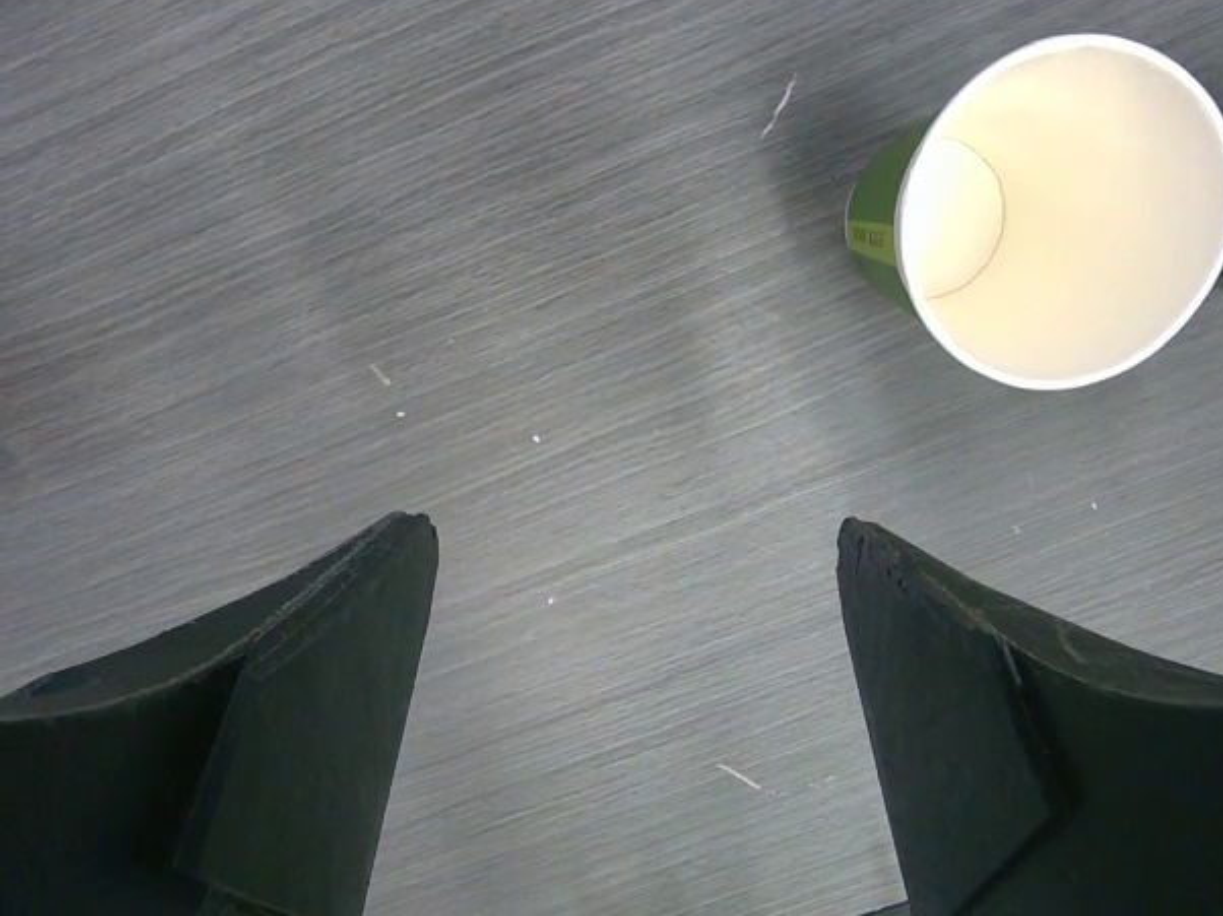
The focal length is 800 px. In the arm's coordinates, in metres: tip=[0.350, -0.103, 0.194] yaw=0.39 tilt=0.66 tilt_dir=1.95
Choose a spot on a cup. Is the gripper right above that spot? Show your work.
Cup: at (1049, 224)
Where the gripper would land: (633, 382)
Gap right in the picture: about 0.145 m
Gap up in the picture: about 0.063 m
Picture right, in the arm's axes = (cos(yaw), sin(yaw)) = (cos(0.39), sin(0.39)) = (0.925, 0.380)
Picture up, in the arm's axes = (-sin(yaw), cos(yaw)) = (-0.380, 0.925)
Move = gap right * picture right + gap up * picture up = 0.145 * (0.925, 0.380) + 0.063 * (-0.380, 0.925) = (0.110, 0.113) m
Target = tip + move = (0.350, -0.103) + (0.110, 0.113) = (0.460, 0.010) m
Distance to move = sqrt(0.110^2 + 0.113^2) = 0.158 m
Lined up (within 0.02 m)? 0.158 >= 0.02, so no
